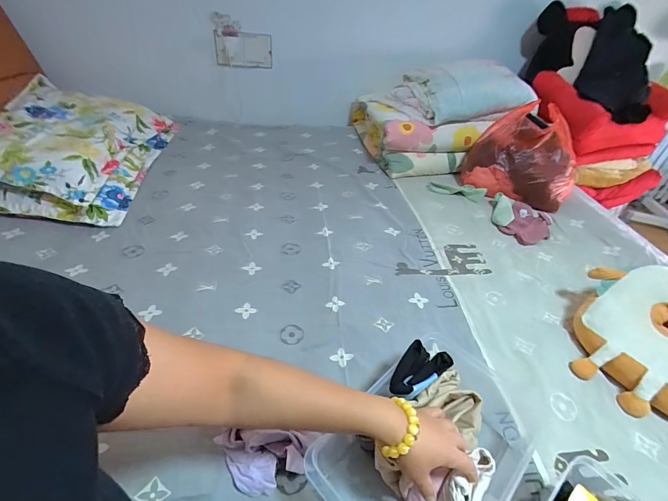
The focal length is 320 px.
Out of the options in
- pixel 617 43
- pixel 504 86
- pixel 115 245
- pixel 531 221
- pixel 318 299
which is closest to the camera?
pixel 318 299

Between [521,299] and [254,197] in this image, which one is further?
[254,197]

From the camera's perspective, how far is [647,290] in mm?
671

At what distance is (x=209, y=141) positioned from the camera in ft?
4.733

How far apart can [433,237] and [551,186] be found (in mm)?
459

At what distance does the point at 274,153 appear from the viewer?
1.410 meters

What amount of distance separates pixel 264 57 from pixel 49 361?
63.27 inches

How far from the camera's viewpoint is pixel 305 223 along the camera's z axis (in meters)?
1.013

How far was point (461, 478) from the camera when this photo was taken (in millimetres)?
437

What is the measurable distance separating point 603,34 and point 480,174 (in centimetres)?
87.8

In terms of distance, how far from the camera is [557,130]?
103.6 centimetres

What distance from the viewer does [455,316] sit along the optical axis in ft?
2.503

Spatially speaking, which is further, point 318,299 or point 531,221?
point 531,221

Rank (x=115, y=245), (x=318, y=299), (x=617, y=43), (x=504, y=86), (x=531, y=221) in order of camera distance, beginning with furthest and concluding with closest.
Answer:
(x=617, y=43)
(x=504, y=86)
(x=531, y=221)
(x=115, y=245)
(x=318, y=299)

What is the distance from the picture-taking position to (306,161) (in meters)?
1.336

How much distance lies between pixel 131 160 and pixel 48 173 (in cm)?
30.7

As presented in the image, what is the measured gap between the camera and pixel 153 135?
134.9cm

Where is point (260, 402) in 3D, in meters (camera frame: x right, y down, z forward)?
(-0.083, 0.172, 0.359)

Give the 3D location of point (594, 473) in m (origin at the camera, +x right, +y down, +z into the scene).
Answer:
(0.434, 0.372, 0.527)

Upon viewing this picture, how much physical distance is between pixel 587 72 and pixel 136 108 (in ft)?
6.117

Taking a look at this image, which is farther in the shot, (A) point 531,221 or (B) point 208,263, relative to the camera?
(A) point 531,221

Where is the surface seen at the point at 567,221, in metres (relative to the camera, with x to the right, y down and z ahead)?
(0.753, -0.093, 1.019)

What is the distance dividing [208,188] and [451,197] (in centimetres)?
87.5
